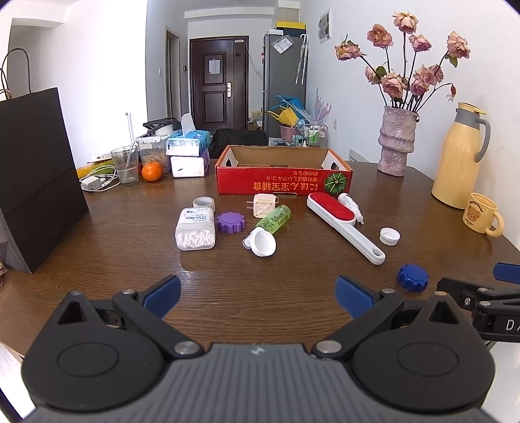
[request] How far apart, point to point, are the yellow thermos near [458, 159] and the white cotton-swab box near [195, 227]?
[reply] 0.714 m
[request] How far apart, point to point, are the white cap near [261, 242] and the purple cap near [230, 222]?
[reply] 0.088 m
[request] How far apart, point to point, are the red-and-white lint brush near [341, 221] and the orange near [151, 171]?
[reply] 0.531 m
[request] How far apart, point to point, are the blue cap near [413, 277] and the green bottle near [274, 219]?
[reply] 0.260 m
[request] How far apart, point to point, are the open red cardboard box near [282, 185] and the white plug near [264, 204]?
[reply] 0.118 m
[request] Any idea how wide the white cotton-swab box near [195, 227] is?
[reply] 0.065 m
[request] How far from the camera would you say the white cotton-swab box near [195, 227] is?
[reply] 0.384 m
